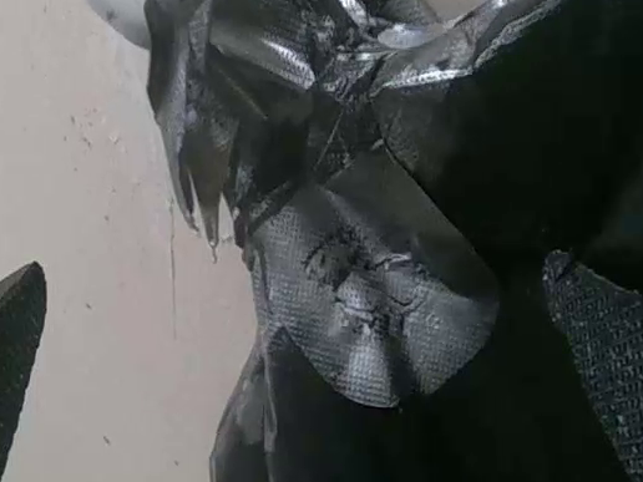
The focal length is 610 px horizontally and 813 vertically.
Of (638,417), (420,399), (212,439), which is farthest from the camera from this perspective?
(212,439)

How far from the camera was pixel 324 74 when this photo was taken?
0.132 metres

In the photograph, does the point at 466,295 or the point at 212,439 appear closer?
the point at 466,295

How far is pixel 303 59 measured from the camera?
13.2 cm

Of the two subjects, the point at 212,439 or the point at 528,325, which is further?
the point at 212,439

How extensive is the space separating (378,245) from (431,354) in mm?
22

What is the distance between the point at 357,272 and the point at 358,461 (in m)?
0.040

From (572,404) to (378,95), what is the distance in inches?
2.43

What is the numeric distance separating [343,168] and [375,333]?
0.099 feet

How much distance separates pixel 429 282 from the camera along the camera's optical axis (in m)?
0.138

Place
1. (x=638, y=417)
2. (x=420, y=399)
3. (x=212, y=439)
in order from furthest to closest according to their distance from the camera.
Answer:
(x=212, y=439)
(x=420, y=399)
(x=638, y=417)

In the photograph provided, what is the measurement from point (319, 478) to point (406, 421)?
30mm

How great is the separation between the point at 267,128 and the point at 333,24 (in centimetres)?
2.2

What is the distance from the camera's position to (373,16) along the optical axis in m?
0.138

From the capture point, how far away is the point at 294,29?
0.434 ft

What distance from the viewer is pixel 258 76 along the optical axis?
13.2 centimetres

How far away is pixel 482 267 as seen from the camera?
13.2 centimetres

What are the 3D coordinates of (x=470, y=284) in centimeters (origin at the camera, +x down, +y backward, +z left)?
(0.7, -13.4, -3.1)

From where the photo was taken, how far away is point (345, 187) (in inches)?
5.51

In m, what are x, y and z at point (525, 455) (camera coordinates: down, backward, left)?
(0.036, -0.139, -0.044)

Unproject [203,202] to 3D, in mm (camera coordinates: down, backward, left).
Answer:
(-7, -144, 29)

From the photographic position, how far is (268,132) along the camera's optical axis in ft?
0.449

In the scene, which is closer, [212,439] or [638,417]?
[638,417]
